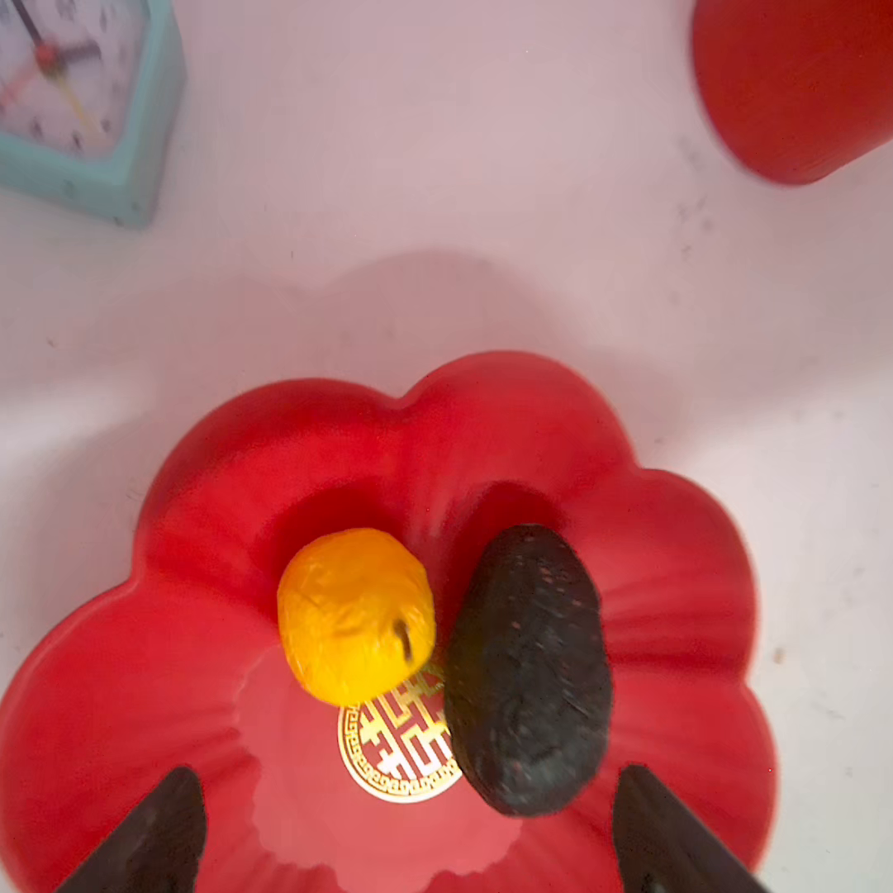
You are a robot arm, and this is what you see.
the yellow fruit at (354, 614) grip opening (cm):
5
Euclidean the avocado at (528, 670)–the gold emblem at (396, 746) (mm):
76
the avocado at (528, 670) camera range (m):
0.17
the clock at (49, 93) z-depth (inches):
6
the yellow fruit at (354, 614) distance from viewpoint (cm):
16
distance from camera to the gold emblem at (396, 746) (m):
0.22
